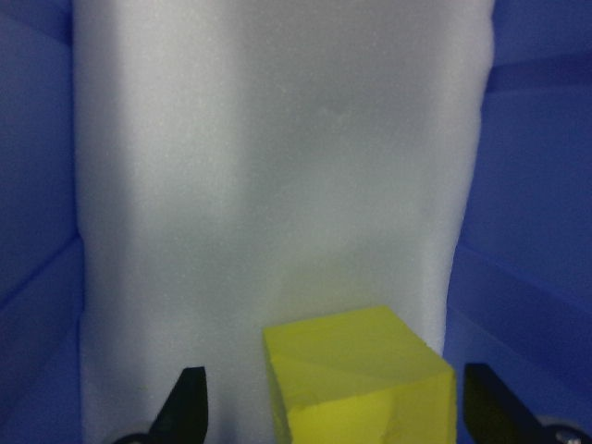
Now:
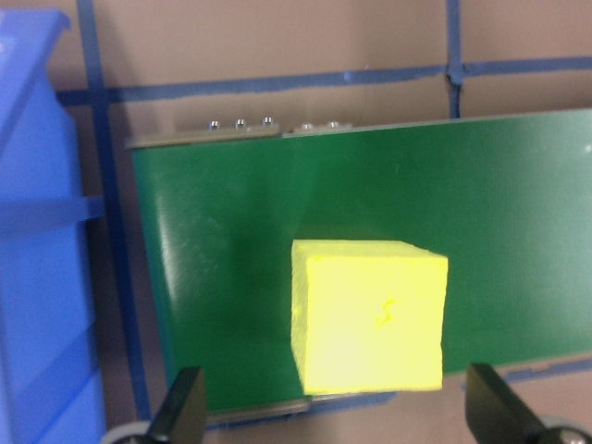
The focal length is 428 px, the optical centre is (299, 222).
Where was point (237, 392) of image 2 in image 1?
out of view
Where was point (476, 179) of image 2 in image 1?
out of view
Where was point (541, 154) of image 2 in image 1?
out of view
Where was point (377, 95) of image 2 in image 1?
out of view
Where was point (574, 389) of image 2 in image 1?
out of view
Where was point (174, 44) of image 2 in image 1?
out of view
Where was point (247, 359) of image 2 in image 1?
out of view
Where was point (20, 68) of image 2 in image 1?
out of view
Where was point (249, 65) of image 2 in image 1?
out of view
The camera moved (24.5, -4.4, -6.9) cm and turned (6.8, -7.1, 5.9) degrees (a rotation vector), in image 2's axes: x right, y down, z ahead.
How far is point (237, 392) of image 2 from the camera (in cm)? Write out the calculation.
Same point in image 1: out of view, so can't triangulate
Depth ≈ 24.1 cm
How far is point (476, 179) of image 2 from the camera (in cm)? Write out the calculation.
Same point in image 1: out of view, so can't triangulate
Depth ≈ 24.4 cm
